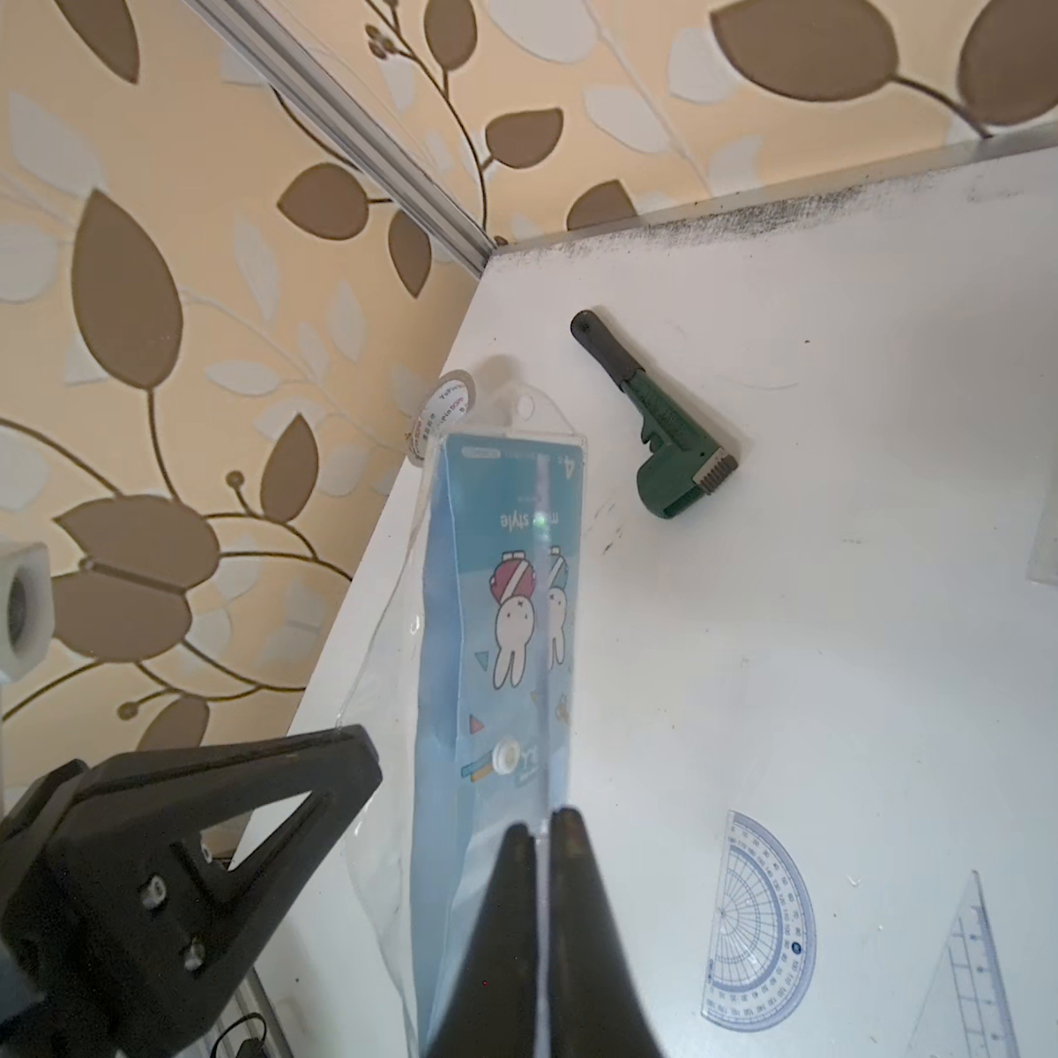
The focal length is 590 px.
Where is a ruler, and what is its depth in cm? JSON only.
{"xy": [760, 964], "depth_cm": 28.3}
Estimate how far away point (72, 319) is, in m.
0.509
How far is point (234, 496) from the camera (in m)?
0.618
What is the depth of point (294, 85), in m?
0.572
